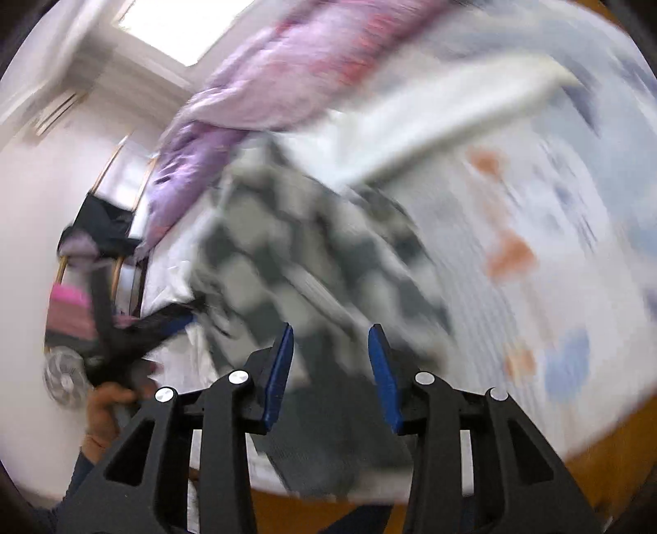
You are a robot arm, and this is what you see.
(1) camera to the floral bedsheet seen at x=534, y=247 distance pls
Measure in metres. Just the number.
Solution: 0.219
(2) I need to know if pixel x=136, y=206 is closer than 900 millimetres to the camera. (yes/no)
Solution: no
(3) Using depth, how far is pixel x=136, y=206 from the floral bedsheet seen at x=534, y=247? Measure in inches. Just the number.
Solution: 98.0
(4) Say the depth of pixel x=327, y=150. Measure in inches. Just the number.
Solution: 18.9
